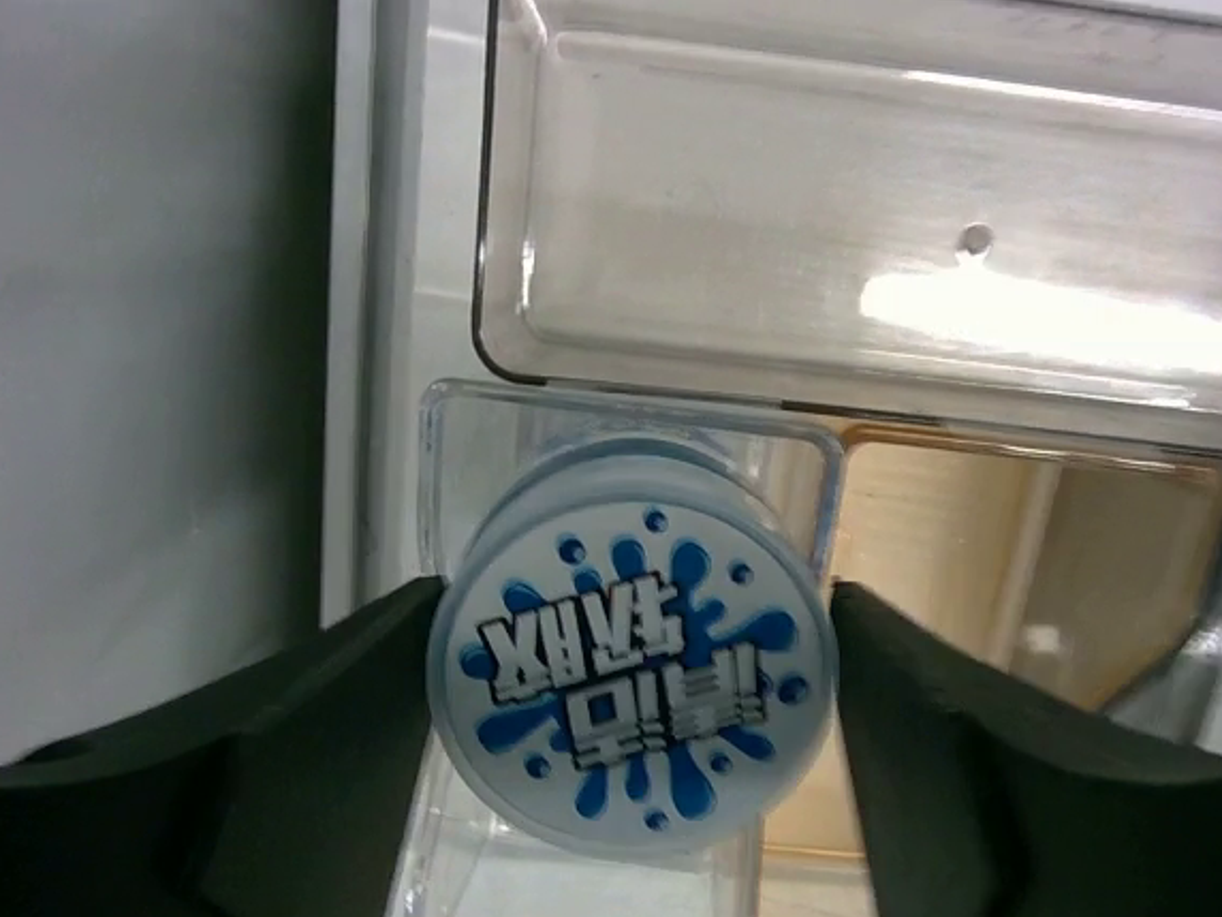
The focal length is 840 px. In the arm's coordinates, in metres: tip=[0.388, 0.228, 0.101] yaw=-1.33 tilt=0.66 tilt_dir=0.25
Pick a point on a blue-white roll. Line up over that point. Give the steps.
Blue-white roll: at (633, 700)
Spot straight below the gripper: (630, 600)
Error right in the image ≈ 0.001 m
Error up in the image ≈ -0.009 m
Image right, in the arm's axes = (cos(yaw), sin(yaw)) = (cos(-1.33), sin(-1.33)) = (0.238, -0.971)
Image up, in the arm's axes = (-sin(yaw), cos(yaw)) = (0.971, 0.238)
Move = error right × image right + error up × image up = 0.001 × (0.238, -0.971) + (-0.009) × (0.971, 0.238) = (-0.009, -0.003) m
New position = tip + move = (0.388, 0.228) + (-0.009, -0.003) = (0.379, 0.225) m
Length of the move = √((-0.009)² + (-0.003)²) = 0.009 m
Lined up before the move (within 0.02 m)? 0.009 < 0.02, so yes
